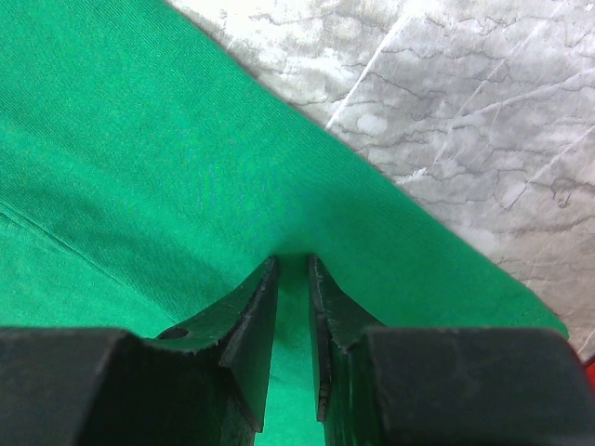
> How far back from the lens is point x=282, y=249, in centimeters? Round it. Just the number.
15
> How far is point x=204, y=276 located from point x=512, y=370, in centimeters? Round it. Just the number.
13
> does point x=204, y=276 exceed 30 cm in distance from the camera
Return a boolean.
False
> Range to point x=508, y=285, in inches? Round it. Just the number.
6
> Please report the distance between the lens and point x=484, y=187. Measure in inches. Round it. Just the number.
5
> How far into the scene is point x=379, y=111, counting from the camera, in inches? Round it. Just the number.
5
